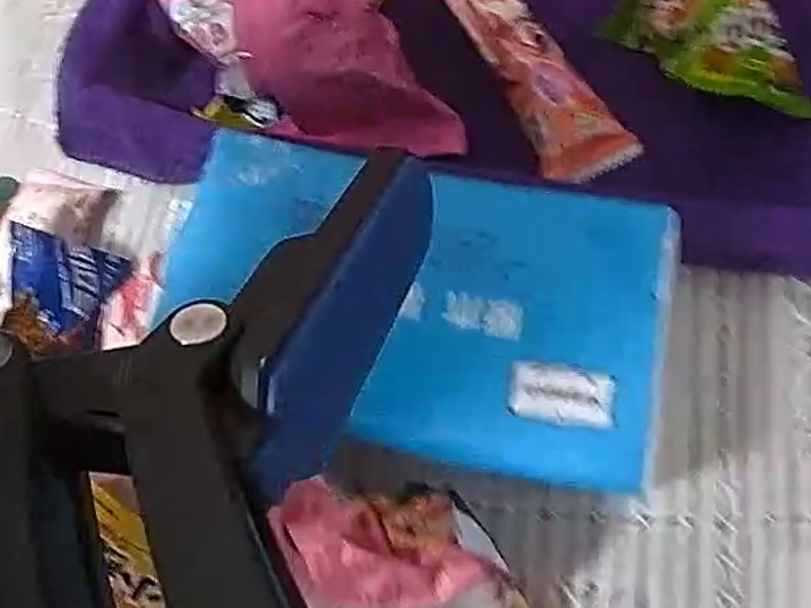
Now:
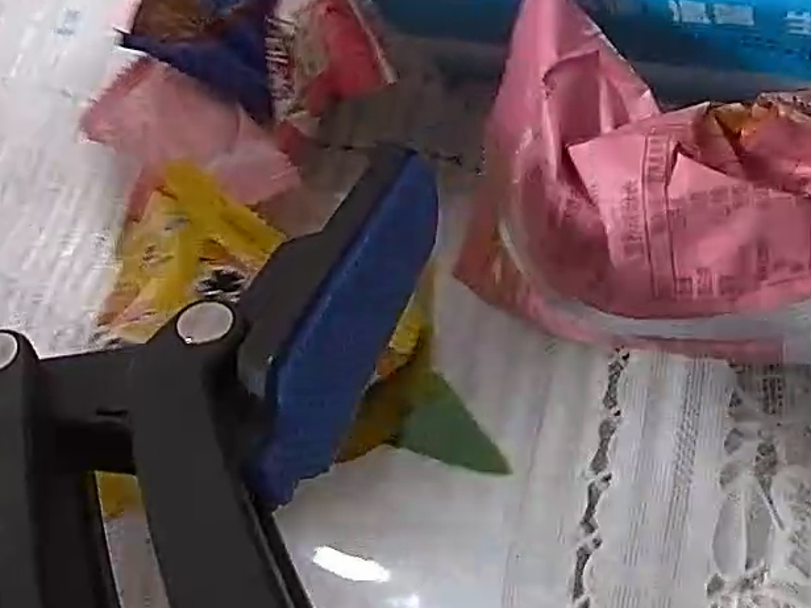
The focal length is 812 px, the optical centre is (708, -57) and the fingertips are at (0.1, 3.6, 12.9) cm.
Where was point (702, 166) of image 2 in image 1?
[357, 546]
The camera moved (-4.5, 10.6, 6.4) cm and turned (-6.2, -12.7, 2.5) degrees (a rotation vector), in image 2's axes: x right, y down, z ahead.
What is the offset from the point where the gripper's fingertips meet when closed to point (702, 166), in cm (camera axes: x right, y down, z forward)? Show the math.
In image 1: (357, 546)
Lens distortion: too large to triangulate
Estimated depth ≈ 11.5 cm
Right of the camera = (x - centre x) · depth / focal length = (702 - 708) · 11.5 / 812 = -0.1 cm
Down from the camera = (y - centre y) · depth / focal length = (166 - (-57)) · 11.5 / 812 = 3.2 cm
From the fingertips = (right, down, depth) - fingertips = (-0.1, 3.2, 11.5) - (0.1, 3.6, 12.9) = (-0.2, -0.4, -1.4) cm
If I closed now, would that point be between the fingertips? yes
